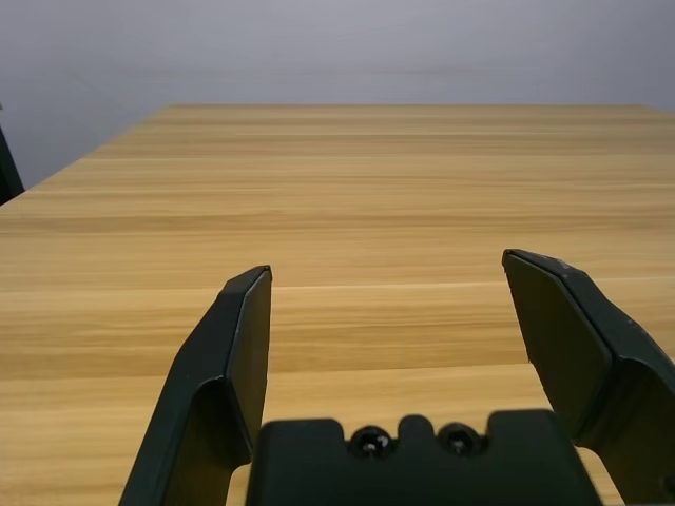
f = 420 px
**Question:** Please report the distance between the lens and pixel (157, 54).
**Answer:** 24.9 in, roughly.

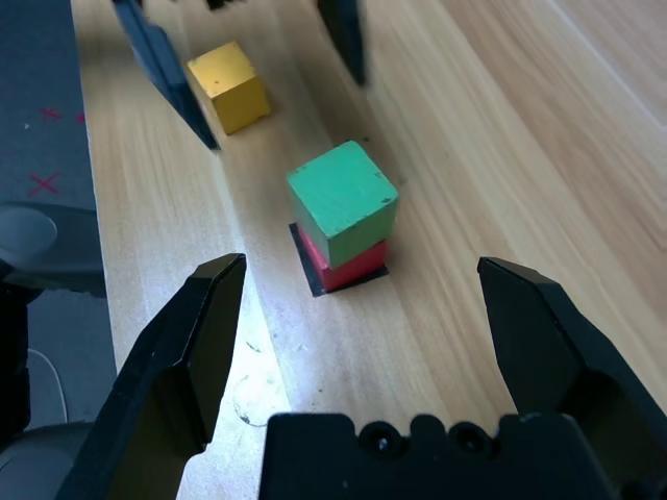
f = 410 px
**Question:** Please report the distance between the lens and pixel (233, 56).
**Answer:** 11.4 in, roughly.

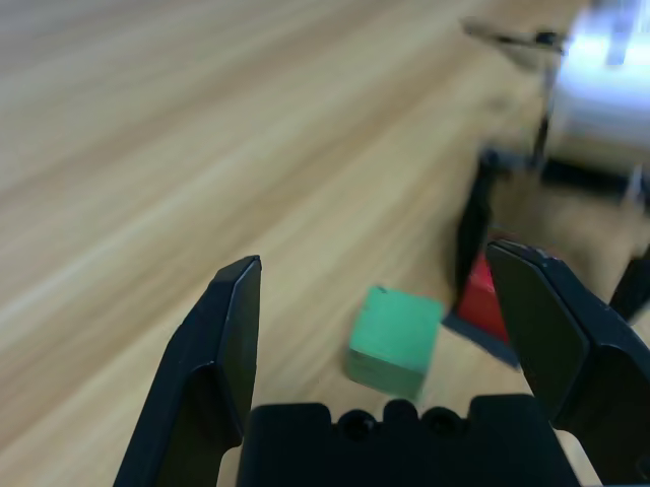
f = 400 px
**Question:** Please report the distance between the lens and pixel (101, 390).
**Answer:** 9.0 in, roughly.

